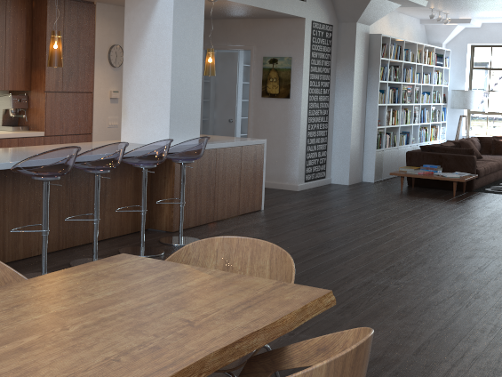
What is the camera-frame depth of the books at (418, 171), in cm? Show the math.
Opposite edges: (402, 170), (434, 172)
Real size parallel to the image plane ~ 48.3 cm
Apparent size = sqrt((434 - 402)**2 + (172 - 170)**2) = 32 px
Focal length ~ 790 px
Depth = focal length * real size / apparent size = 790 * 48.3 / 32 = 1192.4 cm
